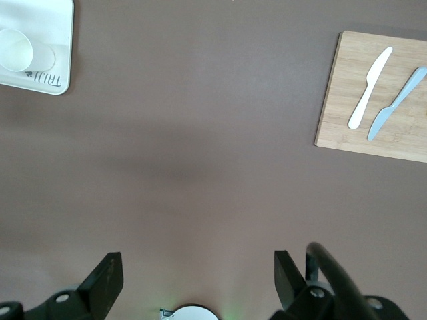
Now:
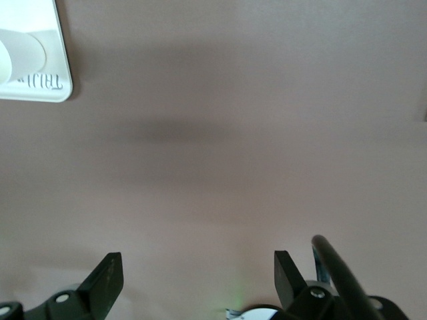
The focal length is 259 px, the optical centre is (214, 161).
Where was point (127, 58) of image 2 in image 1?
[114, 72]
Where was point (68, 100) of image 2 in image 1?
[62, 95]
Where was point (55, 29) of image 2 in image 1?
[68, 45]
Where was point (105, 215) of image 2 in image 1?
[67, 197]
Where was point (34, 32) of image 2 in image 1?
[51, 44]
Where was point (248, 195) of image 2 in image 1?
[188, 189]
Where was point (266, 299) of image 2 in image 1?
[197, 299]
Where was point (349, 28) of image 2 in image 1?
[262, 76]
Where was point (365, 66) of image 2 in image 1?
[273, 102]
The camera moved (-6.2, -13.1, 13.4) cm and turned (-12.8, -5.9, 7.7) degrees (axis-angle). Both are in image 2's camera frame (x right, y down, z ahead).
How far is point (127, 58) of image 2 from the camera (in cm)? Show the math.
Same point in image 1: (114, 72)
Lens distortion: small
Corrected for the turn = (114, 72) rotated by (12.8, 5.9, -7.7) degrees = (120, 20)
Parallax in y = 20 − 58 = -38 px
Pixels from centre = 20 − 161 = -141 px
Depth = (focal length × move down − pixels from centre × move ahead) / parallax = (259 × (-13.1) − (-141) × 13.4) / (-38) = (-3392.9 − (-1889.4)) / (-38) = -1503.5 / (-38) = 39.6 cm
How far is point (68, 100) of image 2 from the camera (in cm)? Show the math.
Same point in image 1: (62, 95)
Lens distortion: small
Corrected for the turn = (62, 95) rotated by (12.8, 5.9, -7.7) degrees = (75, 55)
Parallax in y = 55 − 100 = -45 px
Pixels from centre = 55 − 161 = -106 px
Depth = (focal length × move down − pixels from centre × move ahead) / parallax = (259 × (-13.1) − (-106) × 13.4) / (-45) = (-3392.9 − (-1420.4)) / (-45) = -1972.5 / (-45) = 43.8 cm
